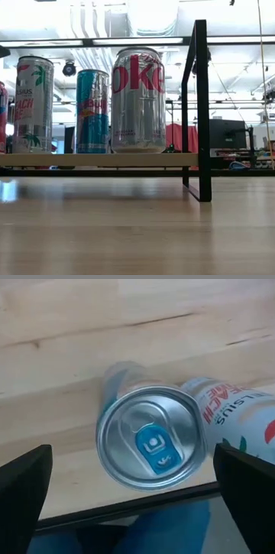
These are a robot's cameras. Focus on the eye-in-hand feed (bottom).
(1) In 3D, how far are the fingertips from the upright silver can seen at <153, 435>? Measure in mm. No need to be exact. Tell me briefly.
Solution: About 15 millimetres straight-line.
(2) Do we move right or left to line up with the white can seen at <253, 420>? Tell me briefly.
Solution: Pretty sure it's right.
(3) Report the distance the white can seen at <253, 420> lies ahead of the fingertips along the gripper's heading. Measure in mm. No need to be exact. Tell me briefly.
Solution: Close to 33 millimetres.
